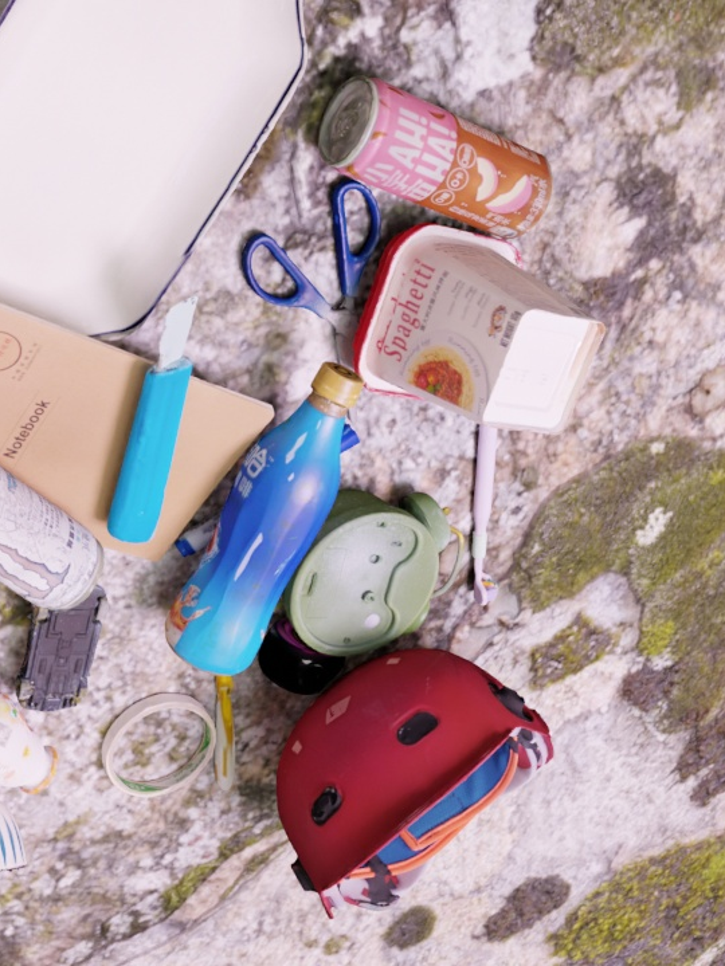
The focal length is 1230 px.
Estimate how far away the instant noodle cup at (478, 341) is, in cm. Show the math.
Edges: (370, 292), (591, 363)
Actual size parallel to the image plane ≈ 14.7 cm
Size in the image = √((591 - 370)² + (363 - 292)²) = 232 px
Distance from the camera = focal length × actual size / size in the image = 1230 × 14.7 / 232 = 77.9 cm
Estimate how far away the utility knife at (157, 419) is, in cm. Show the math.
Edges: (192, 297), (126, 542)
Actual size parallel to the image plane ≈ 15.2 cm
Size in the image = √((192 - 126)² + (542 - 297)²) = 254 px
Distance from the camera = focal length × actual size / size in the image = 1230 × 15.2 / 254 = 73.6 cm
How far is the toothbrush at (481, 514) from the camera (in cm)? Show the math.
Edges: (484, 423), (482, 606)
Actual size parallel to the image plane ≈ 13.7 cm
Size in the image = √((484 - 482)² + (606 - 423)²) = 183 px
Distance from the camera = focal length × actual size / size in the image = 1230 × 13.7 / 183 = 92.1 cm
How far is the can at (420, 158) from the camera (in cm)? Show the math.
Edges: (325, 110), (545, 210)
Actual size parallel to the image plane ≈ 14.8 cm
Size in the image = √((545 - 325)² + (210 - 110)²) = 242 px
Distance from the camera = focal length × actual size / size in the image = 1230 × 14.8 / 242 = 75.2 cm
